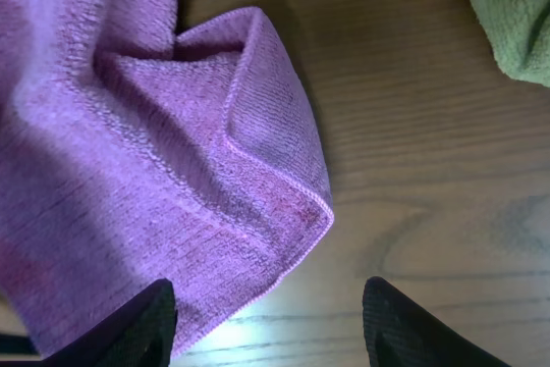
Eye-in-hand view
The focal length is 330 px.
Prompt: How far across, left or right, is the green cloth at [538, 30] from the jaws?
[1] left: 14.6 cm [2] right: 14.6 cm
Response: [2] right: 14.6 cm

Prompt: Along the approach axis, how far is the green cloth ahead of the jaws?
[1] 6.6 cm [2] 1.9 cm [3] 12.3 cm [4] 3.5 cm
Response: [3] 12.3 cm

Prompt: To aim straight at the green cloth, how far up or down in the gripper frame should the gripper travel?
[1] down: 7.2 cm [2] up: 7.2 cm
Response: [2] up: 7.2 cm

